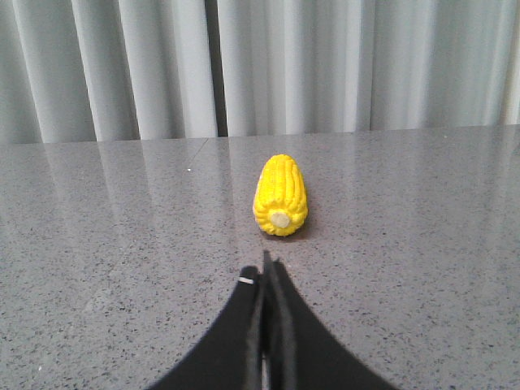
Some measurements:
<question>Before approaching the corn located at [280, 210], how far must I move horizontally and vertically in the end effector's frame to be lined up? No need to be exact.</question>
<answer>right 0.02 meters, down 0.07 meters</answer>
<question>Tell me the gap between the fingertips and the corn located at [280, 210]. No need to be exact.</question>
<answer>about 0.24 meters</answer>
